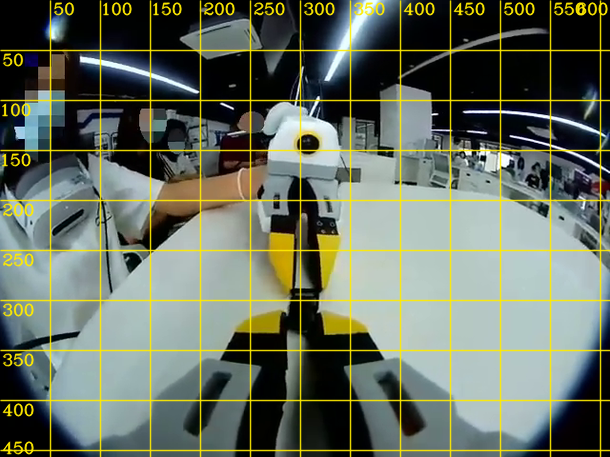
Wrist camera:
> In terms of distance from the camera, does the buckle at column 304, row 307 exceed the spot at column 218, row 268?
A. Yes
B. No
B. No
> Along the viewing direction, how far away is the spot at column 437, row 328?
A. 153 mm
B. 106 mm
B. 106 mm
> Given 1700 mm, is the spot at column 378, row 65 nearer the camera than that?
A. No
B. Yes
A. No
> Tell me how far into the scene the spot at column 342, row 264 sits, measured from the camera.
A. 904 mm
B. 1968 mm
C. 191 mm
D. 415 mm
C. 191 mm
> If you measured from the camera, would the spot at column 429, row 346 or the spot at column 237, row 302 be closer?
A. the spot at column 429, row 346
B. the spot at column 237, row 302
A. the spot at column 429, row 346
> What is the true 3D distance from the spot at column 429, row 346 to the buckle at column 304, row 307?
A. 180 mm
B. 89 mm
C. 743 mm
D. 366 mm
B. 89 mm
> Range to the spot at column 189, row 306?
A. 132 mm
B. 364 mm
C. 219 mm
A. 132 mm
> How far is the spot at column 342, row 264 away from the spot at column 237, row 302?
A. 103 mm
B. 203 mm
A. 103 mm
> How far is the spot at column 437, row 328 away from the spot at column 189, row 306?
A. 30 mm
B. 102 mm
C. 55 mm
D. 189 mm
D. 189 mm
